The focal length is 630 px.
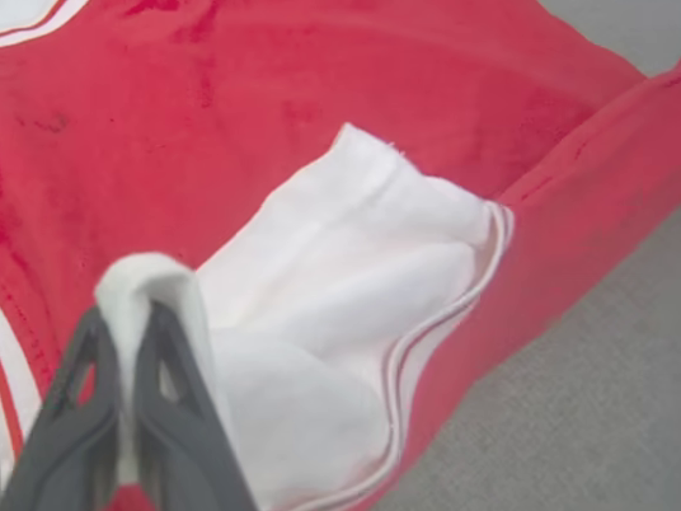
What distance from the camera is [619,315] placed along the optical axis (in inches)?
11.69

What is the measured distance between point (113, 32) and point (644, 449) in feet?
0.944

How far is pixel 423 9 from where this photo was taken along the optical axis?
0.393m

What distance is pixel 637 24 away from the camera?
1.628 ft

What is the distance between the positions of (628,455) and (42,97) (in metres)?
0.269

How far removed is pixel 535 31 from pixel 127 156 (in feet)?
0.904

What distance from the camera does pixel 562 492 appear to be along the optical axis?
0.236 meters

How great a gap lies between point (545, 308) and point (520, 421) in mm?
50

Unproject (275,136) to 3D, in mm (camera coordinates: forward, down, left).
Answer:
(281, -54, 29)

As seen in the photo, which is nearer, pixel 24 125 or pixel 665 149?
pixel 24 125

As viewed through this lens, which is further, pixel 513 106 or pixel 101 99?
pixel 513 106

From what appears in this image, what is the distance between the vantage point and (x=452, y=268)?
18.0 cm

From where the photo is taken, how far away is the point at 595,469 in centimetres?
24.8

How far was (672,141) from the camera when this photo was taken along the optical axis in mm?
320

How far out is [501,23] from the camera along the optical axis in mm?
410

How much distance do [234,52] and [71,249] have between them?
6.05 inches

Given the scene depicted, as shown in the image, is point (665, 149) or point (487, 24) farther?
point (487, 24)

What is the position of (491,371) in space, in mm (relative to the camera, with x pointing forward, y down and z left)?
(251, 42, -53)

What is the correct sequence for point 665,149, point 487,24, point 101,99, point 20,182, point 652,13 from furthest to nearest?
point 652,13, point 487,24, point 665,149, point 101,99, point 20,182

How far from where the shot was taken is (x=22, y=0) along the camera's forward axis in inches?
11.92

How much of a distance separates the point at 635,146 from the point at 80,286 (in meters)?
0.234

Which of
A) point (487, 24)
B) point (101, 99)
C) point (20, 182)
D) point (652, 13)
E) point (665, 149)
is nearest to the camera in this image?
point (20, 182)

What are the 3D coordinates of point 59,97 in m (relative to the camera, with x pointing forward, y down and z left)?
(0.256, -0.072, 0.121)
